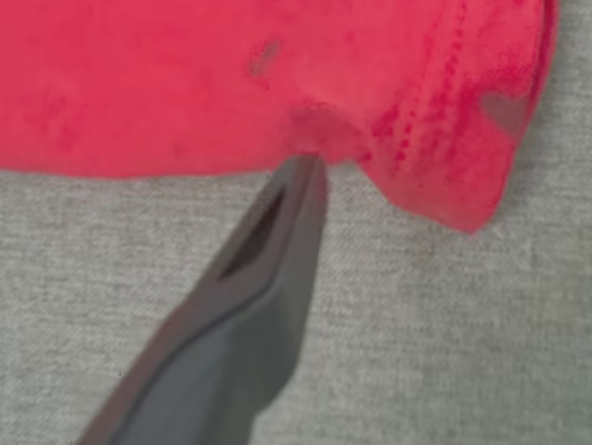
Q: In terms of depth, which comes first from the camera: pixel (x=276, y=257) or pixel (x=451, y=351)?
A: pixel (x=276, y=257)
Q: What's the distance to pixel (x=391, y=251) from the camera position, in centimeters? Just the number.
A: 14.7
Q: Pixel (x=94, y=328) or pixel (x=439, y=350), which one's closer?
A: pixel (x=439, y=350)
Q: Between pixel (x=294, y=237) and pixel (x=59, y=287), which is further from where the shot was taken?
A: pixel (x=59, y=287)
